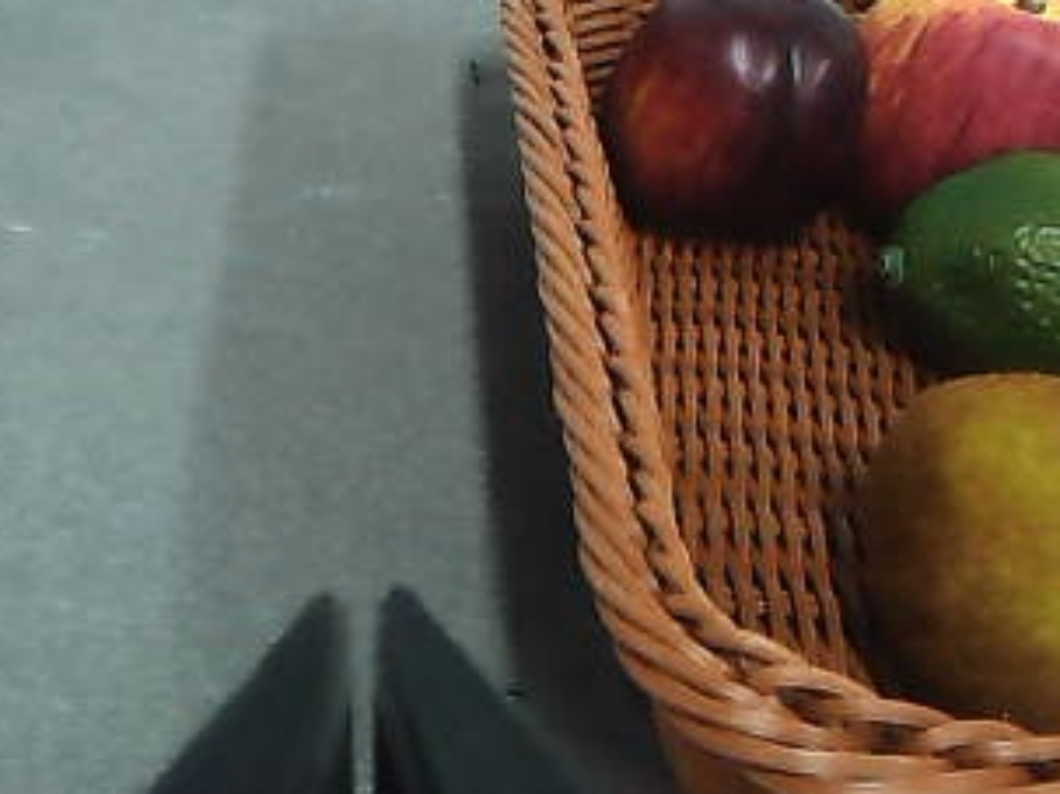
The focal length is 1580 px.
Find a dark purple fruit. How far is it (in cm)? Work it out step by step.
Pixel: (732, 99)
Edges: (607, 93), (861, 117)
Span in pixels = sqrt((861 - 607)^2 + (117 - 93)^2) = 255 px
Real span ≈ 6.1 cm
Depth = focal length * real span / span in pixels = 1580 * 6.1 / 255 = 37.8 cm
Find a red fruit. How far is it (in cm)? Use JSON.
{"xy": [1005, 61], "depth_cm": 38.0}
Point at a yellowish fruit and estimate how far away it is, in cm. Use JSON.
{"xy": [1058, 550], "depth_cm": 25.8}
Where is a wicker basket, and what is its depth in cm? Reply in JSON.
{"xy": [620, 327], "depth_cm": 26.9}
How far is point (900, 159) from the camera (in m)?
0.398
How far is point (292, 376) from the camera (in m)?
0.342
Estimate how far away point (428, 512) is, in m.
0.313
